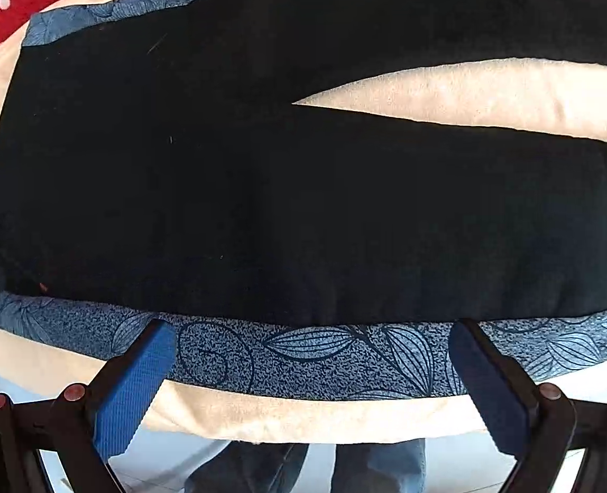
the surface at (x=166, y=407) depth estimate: 8.9 inches
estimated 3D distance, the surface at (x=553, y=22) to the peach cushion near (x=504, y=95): 4.6 inches
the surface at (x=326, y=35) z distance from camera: 7.3 inches
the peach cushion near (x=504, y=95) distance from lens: 6.8 inches
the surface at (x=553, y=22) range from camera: 6.4 inches
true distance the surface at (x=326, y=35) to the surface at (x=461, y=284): 7.0 inches
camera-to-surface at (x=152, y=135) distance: 7.9 inches
